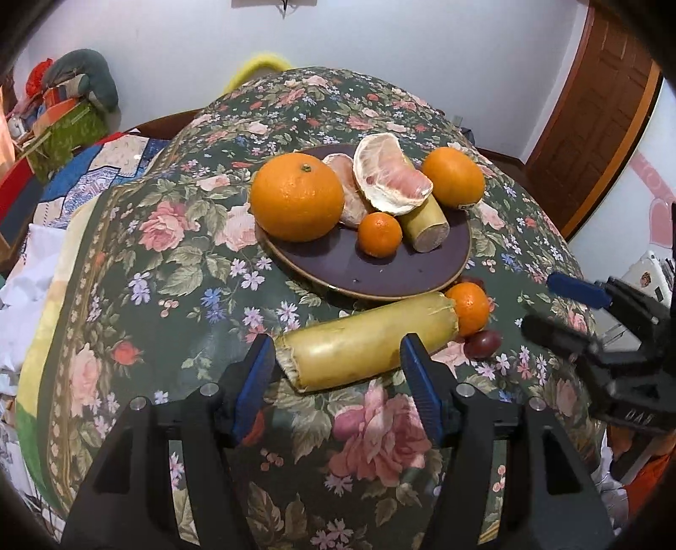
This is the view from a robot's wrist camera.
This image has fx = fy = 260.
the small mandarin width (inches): 1.3
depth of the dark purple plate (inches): 7.6
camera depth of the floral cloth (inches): 6.4
